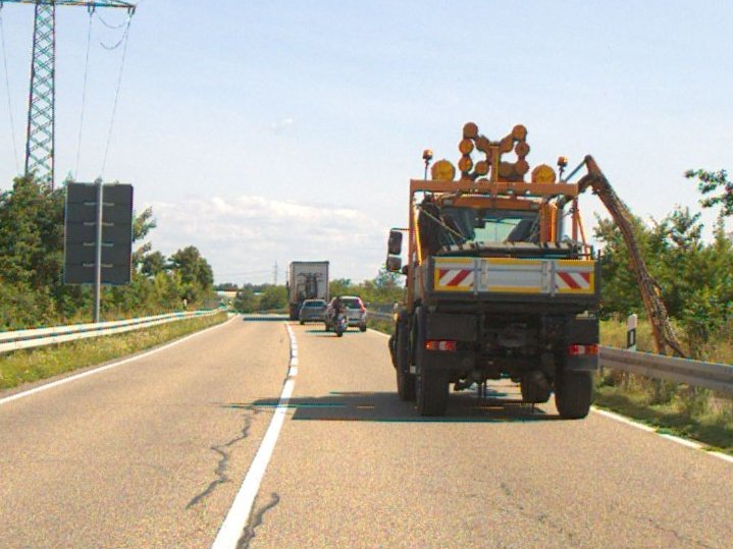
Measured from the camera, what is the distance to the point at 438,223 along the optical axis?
76.5ft

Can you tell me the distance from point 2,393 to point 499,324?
298 inches

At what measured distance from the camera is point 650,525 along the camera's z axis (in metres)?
11.3

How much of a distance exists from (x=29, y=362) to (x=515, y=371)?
8.94 metres

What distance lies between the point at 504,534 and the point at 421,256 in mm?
10815

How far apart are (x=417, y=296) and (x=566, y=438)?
5.06 meters

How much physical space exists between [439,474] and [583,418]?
7.00m

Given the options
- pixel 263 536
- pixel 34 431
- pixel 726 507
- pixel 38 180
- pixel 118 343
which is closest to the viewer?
pixel 263 536

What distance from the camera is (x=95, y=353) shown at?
35.2 m

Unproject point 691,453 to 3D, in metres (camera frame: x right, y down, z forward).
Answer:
(3.16, 1.68, 16.48)

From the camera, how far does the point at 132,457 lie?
599 inches

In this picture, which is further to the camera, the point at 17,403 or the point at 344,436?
the point at 17,403

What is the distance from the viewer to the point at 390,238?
20734 millimetres

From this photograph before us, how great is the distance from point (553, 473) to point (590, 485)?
3.21ft

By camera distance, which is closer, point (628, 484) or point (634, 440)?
point (628, 484)

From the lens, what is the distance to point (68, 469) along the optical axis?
554 inches

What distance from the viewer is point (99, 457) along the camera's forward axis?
15.1 metres

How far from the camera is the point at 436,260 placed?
20.7 metres

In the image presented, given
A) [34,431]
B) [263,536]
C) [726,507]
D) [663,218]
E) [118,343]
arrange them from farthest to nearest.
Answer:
[663,218], [118,343], [34,431], [726,507], [263,536]

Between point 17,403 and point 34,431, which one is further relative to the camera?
point 17,403

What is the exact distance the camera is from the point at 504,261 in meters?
20.7

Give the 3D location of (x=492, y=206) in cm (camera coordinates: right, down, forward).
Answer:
(174, -90, 2313)

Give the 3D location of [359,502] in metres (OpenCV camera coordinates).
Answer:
(-0.05, 1.62, 12.30)
